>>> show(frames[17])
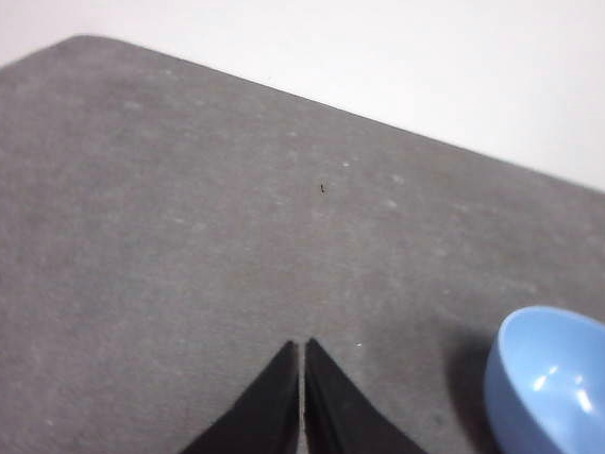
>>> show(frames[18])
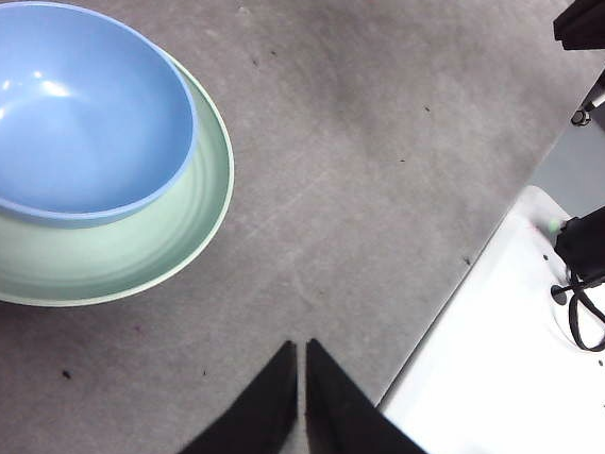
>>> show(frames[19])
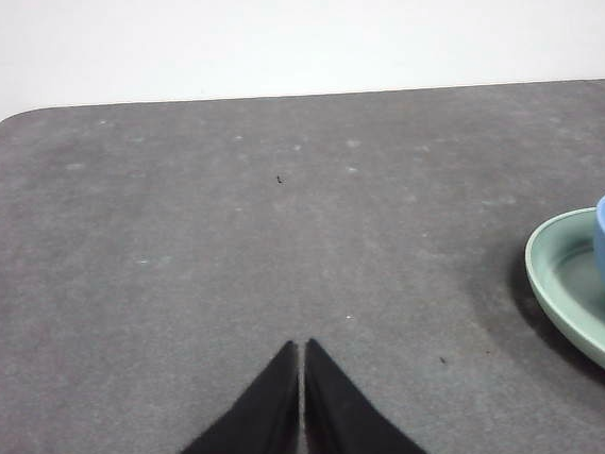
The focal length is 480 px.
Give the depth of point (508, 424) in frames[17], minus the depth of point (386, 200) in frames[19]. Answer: -20 centimeters
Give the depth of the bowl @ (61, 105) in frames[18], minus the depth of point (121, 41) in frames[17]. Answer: -36 centimeters
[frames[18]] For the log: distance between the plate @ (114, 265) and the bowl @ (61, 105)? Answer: 11 centimeters
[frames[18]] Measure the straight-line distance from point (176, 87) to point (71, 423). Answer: 20 centimeters
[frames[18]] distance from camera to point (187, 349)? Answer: 29 centimeters
